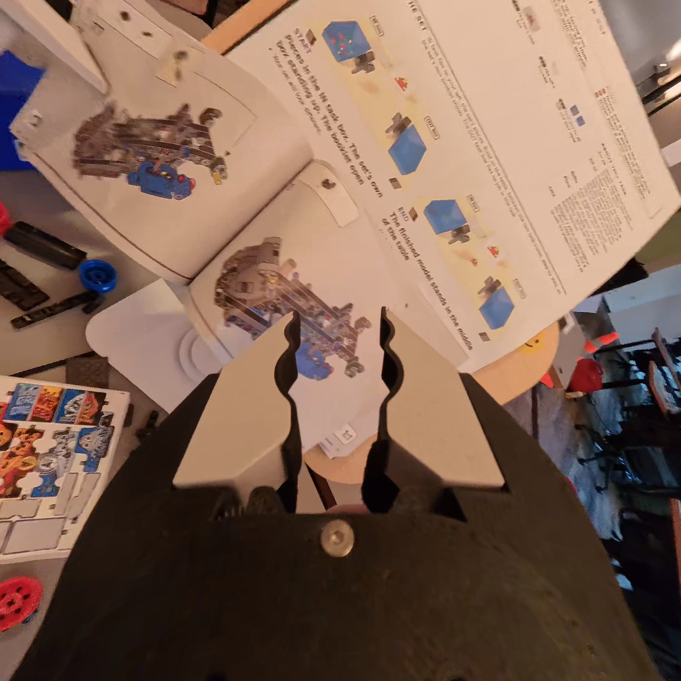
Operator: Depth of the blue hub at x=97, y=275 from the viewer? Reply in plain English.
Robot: The range from the camera to the blue hub at x=97, y=275 is 31.1 cm.
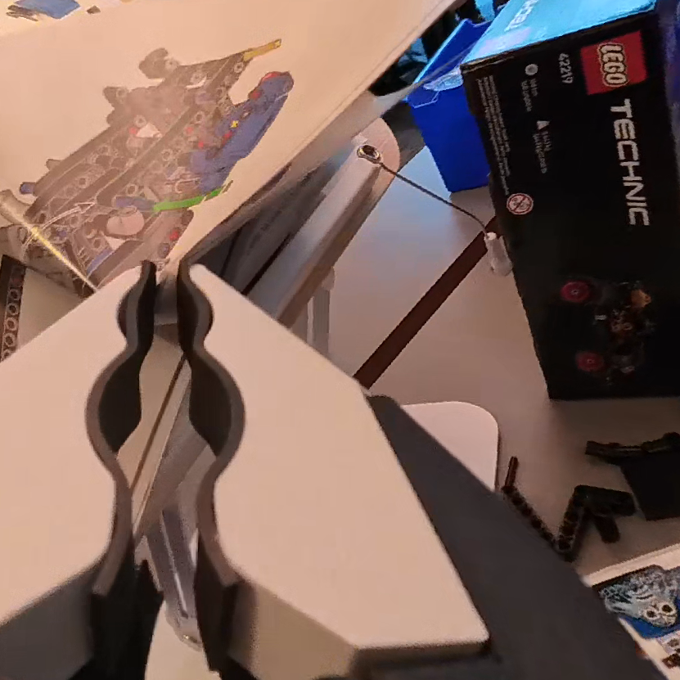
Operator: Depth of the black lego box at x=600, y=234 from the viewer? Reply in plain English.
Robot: The range from the camera to the black lego box at x=600, y=234 is 34.2 cm.
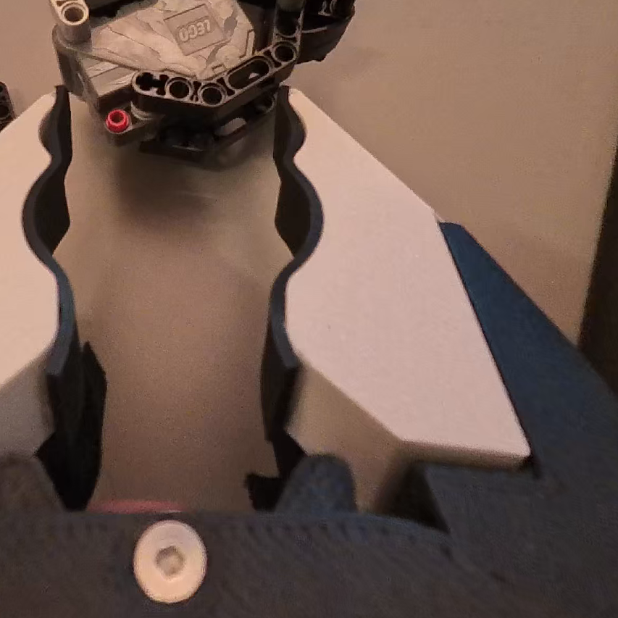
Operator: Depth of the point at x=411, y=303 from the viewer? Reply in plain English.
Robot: The range from the camera to the point at x=411, y=303 is 8.5 cm.
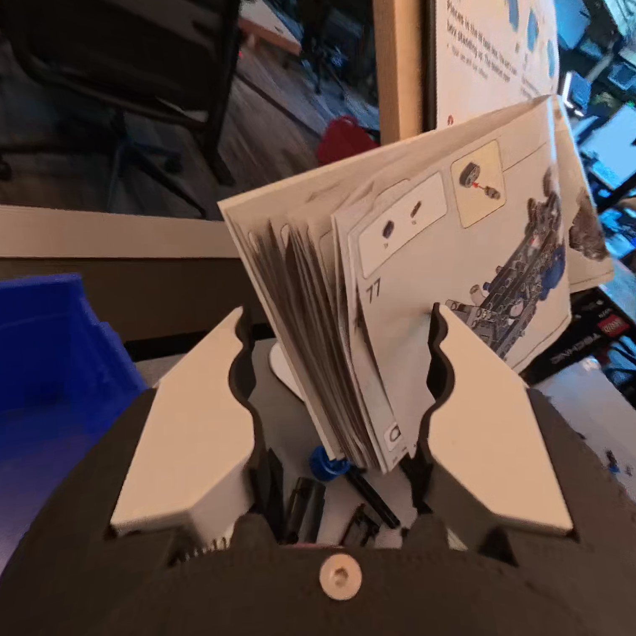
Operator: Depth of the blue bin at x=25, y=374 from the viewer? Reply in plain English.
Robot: The range from the camera to the blue bin at x=25, y=374 is 21.5 cm.
